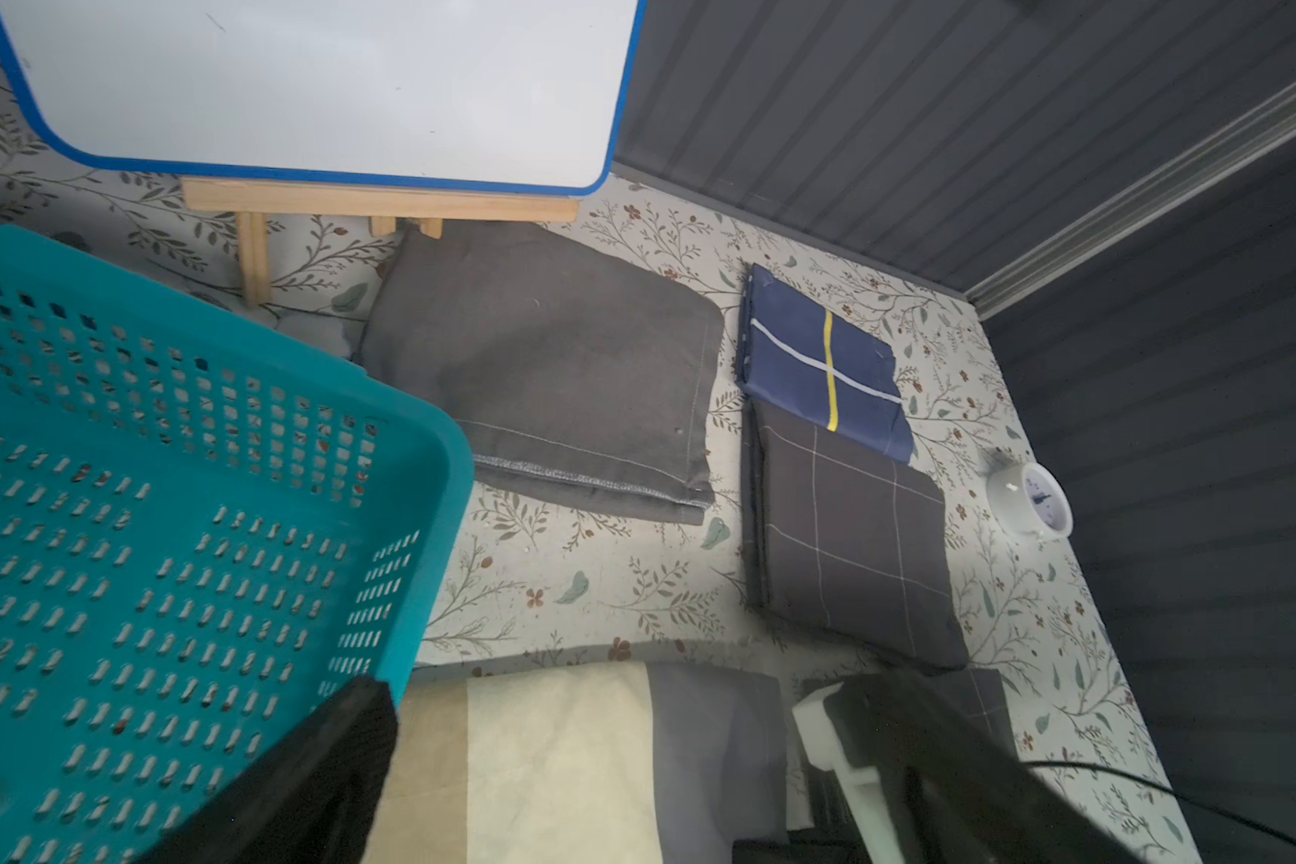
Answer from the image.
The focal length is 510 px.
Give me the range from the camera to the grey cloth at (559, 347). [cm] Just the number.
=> 36.3
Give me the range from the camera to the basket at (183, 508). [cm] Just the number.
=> 26.9
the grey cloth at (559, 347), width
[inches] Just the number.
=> 7.1
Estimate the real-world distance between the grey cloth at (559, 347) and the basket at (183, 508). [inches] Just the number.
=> 9.0
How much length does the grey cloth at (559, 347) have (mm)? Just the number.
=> 255
